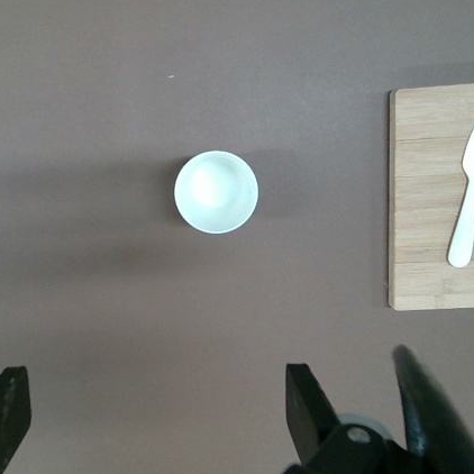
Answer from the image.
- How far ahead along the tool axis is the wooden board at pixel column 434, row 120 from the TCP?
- 289mm
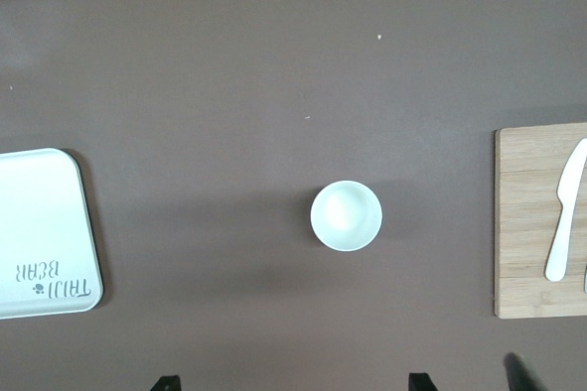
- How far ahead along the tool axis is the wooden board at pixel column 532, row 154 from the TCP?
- 304mm
